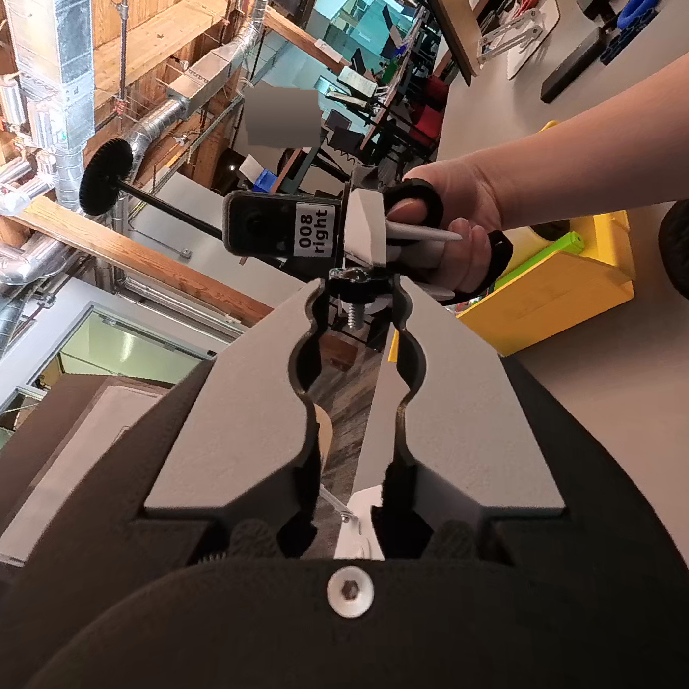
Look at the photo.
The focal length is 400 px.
Estimate the true distance between the small thumbscrew at <353, 281> and the bench at <657, 432>.
0.284 m or so.
The bench at <657, 432> closer than the point at <427, 381>? Write 1 for yes and 0 for no.
0
nearer the camera? the point at <77, 618> or the small thumbscrew at <353, 281>
The point at <77, 618> is nearer.
